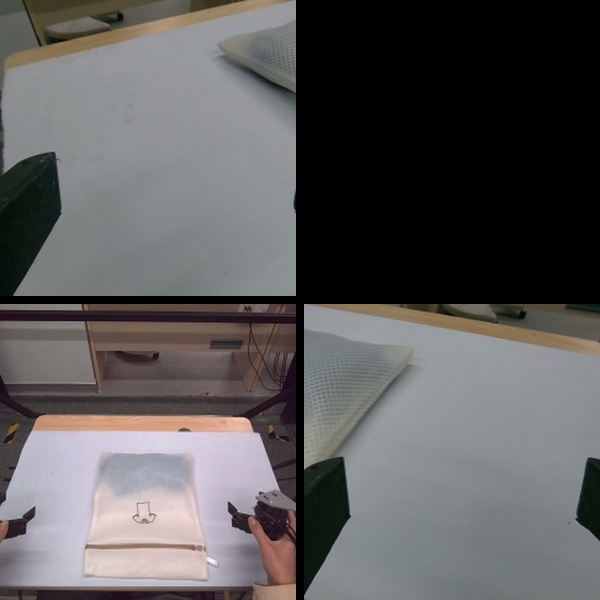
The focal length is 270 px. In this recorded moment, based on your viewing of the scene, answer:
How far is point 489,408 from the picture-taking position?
257mm

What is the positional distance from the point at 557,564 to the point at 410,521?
0.091 meters

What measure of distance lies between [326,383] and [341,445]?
53 mm

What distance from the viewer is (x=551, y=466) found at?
213 millimetres

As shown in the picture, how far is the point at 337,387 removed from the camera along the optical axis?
217 millimetres

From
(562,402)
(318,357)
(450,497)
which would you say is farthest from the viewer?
(562,402)

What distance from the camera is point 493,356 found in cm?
32.6

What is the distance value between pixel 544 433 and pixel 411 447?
0.117 metres

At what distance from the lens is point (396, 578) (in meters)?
0.146

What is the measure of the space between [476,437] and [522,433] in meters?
0.042

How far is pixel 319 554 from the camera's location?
7.3cm

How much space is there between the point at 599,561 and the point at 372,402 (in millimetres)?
205

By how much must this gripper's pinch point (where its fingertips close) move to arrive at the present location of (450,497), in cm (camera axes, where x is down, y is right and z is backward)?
(2.5, -0.5, -7.3)

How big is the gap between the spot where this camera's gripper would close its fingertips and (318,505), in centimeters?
5.8

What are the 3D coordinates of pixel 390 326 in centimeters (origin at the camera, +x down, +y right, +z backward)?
(-17.2, -8.4, -36.3)

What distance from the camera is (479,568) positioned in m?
0.154

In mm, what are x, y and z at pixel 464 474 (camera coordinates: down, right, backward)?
(17, 9, -200)

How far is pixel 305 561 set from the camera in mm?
66

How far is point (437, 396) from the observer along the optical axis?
26.3cm

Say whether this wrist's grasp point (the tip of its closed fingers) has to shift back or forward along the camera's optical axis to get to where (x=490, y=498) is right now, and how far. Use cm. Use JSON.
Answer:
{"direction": "forward", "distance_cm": 7.5}

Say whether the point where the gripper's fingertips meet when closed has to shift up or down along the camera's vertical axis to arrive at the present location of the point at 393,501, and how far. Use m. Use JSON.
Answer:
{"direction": "down", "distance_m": 0.027}

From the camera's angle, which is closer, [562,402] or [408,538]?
[408,538]

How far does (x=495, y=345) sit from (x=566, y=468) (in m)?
0.204

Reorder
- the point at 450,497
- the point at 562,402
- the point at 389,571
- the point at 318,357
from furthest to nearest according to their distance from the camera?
the point at 562,402
the point at 318,357
the point at 450,497
the point at 389,571

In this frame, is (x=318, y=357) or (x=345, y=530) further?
(x=318, y=357)

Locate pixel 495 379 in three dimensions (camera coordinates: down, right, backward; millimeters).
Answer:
(-78, 47, -291)
